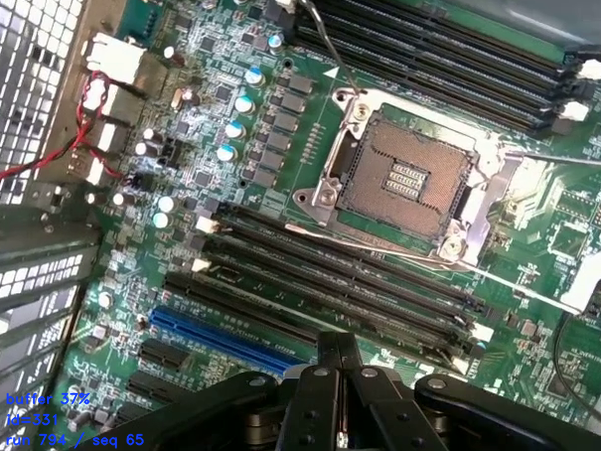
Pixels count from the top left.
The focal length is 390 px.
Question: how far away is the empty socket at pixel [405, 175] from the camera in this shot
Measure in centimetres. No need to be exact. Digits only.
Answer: 20

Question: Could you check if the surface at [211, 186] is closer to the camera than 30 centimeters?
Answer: yes

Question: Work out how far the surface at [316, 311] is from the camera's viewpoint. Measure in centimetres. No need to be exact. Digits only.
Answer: 21

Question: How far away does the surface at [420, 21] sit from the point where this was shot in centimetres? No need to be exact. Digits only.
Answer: 20

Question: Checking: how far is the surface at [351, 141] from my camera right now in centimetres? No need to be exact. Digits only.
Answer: 20

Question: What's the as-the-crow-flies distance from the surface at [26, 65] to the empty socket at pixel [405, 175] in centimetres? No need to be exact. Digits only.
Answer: 17

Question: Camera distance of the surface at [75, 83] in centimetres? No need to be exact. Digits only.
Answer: 18

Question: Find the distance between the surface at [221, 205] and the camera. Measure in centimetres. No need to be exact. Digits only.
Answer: 19

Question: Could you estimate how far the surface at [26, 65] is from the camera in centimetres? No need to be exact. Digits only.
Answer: 15

